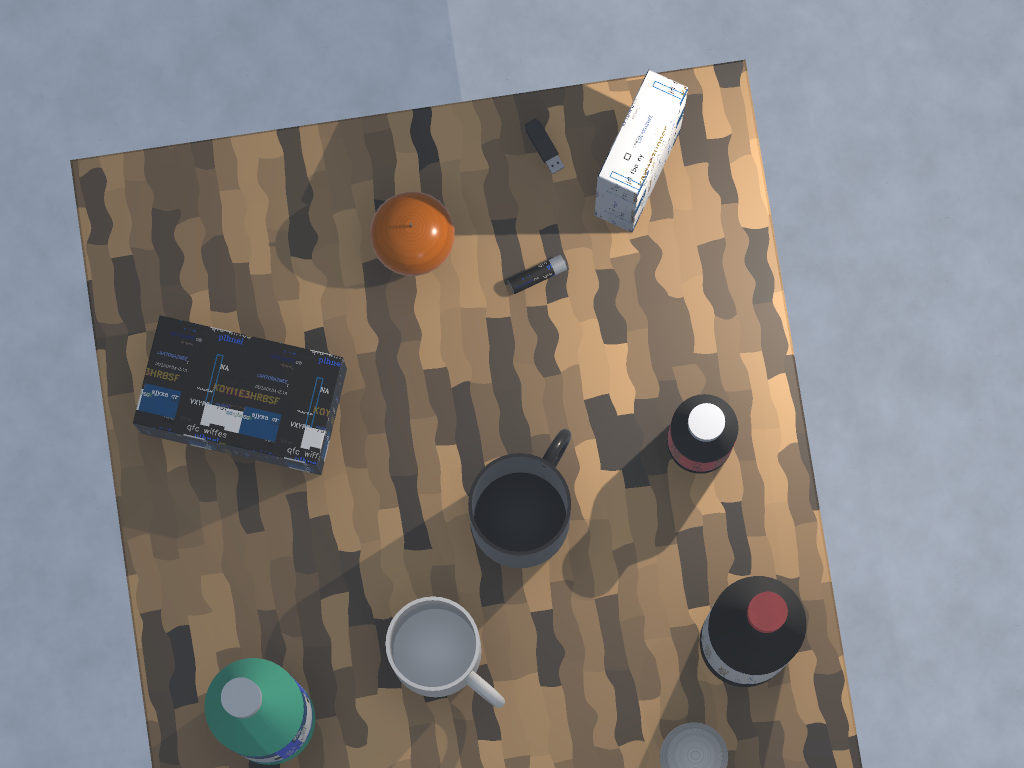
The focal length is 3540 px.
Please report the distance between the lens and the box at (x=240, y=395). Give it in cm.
295 cm.
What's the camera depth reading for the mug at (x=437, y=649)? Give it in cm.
298 cm.
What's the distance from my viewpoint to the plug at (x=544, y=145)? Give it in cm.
303 cm.
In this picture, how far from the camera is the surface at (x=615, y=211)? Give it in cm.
298 cm.
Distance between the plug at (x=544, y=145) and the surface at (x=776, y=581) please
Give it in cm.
47 cm.
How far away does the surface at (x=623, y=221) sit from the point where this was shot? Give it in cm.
300 cm.
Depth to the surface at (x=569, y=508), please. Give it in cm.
289 cm.
